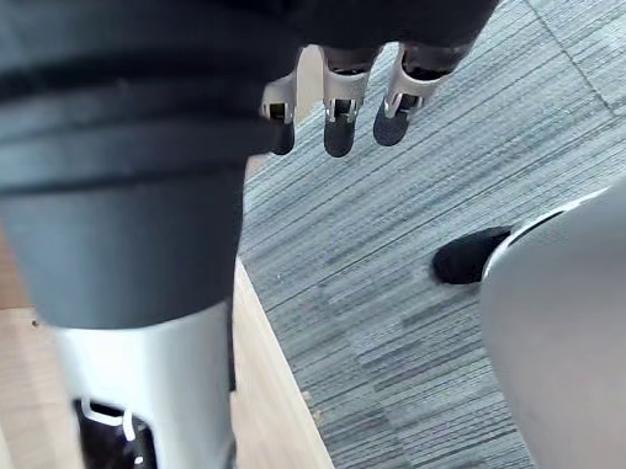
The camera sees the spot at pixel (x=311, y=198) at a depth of 651 mm.
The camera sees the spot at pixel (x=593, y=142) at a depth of 528 mm.
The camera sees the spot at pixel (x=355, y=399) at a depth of 593 mm.
